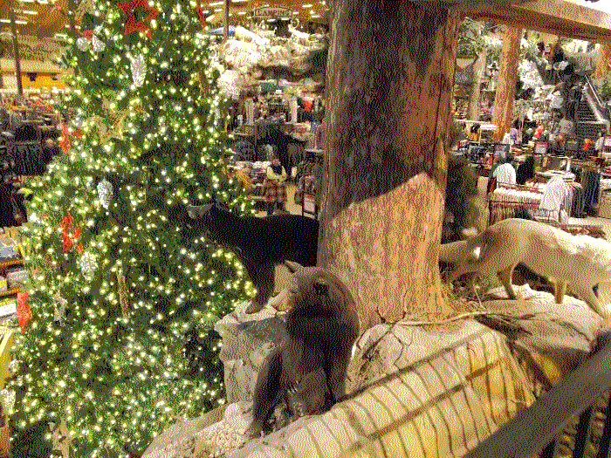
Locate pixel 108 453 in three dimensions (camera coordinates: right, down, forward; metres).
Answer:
(-1.41, 1.61, 3.62)

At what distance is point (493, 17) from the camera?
2.22 m

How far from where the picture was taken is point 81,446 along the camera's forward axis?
3.56 meters

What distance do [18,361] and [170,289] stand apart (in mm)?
1200

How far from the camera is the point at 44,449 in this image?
3959mm

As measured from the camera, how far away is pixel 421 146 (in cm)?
220

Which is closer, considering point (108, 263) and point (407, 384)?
point (407, 384)

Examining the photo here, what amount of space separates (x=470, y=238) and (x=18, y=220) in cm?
570

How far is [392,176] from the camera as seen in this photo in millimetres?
2193

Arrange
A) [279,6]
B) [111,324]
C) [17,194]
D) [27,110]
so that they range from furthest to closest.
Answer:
[27,110], [279,6], [17,194], [111,324]

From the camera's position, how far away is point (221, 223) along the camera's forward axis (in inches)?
116

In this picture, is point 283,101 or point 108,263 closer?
point 108,263

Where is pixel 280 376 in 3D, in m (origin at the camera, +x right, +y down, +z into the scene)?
(-0.10, 0.60, 2.05)

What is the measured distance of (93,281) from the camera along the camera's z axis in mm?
3250

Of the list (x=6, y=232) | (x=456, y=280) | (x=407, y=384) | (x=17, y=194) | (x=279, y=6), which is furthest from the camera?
(x=279, y=6)

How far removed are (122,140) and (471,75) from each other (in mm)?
10140

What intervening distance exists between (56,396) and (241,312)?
1.62 m

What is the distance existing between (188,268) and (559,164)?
261 inches

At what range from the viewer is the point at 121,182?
318cm

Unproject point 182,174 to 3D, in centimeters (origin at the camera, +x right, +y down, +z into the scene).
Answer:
(-79, -36, 326)

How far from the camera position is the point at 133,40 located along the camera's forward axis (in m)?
3.08

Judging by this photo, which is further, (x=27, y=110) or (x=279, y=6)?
(x=27, y=110)

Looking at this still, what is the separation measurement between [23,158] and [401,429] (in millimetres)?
9935
